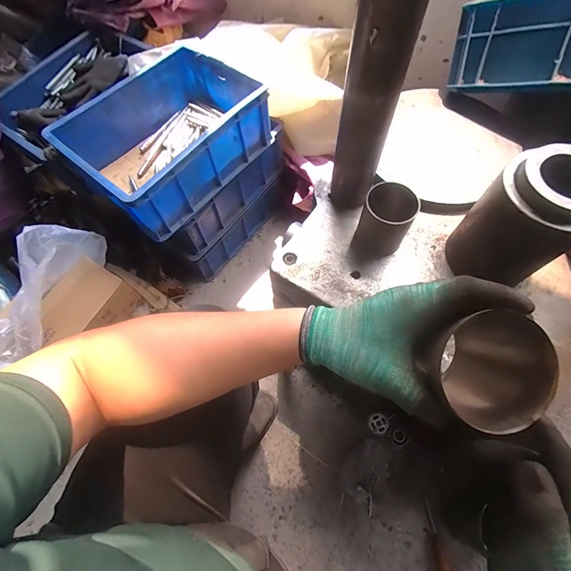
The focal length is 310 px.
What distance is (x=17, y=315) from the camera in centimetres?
58.4

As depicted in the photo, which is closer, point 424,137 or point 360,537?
point 424,137

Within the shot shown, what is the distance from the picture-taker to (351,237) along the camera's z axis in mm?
495

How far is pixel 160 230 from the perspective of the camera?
0.666 meters

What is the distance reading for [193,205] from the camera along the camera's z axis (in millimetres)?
702

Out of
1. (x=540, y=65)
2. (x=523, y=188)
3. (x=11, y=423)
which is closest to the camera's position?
(x=11, y=423)

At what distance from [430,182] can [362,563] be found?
2.575 ft

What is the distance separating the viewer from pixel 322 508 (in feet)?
2.309

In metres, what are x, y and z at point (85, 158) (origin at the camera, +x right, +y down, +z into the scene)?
(-0.464, -0.295, 0.730)

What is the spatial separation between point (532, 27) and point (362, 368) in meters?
0.579

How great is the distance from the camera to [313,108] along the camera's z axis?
84.3 centimetres

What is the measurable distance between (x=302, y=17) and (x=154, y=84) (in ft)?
1.728

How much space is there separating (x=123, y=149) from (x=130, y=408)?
717 millimetres

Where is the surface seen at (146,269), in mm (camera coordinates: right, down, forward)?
(-389, -46, 882)

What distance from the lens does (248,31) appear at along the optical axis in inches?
34.15

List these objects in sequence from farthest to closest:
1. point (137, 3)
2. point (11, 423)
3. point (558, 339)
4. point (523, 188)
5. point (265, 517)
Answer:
1. point (137, 3)
2. point (265, 517)
3. point (558, 339)
4. point (523, 188)
5. point (11, 423)

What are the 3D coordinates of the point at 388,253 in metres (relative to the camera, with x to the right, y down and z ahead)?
(0.153, -0.048, 0.468)

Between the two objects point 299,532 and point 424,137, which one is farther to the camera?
point 299,532

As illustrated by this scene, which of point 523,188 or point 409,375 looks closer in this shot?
point 409,375

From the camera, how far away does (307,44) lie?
0.771m

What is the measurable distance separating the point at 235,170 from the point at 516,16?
55.8 cm

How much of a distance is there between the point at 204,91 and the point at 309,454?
3.138 feet

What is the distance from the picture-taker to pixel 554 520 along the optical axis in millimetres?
208
